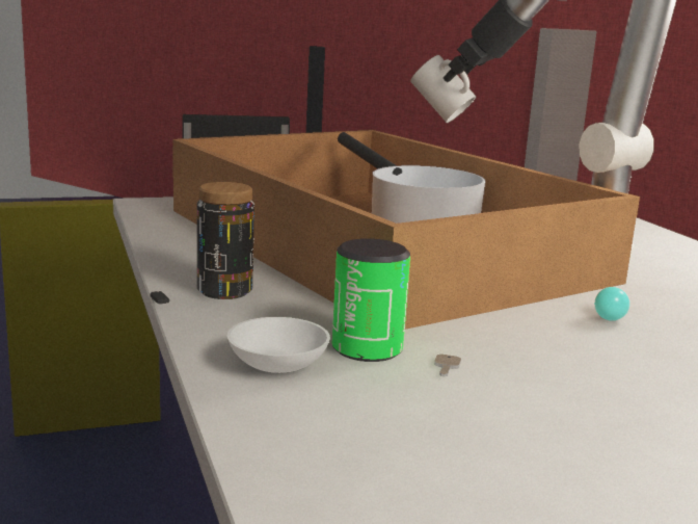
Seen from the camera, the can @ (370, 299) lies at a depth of 81.7 cm.
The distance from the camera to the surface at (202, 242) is 97.5 cm.
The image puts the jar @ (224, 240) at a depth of 96.5 cm.
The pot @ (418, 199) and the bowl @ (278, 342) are 42.6 cm apart.
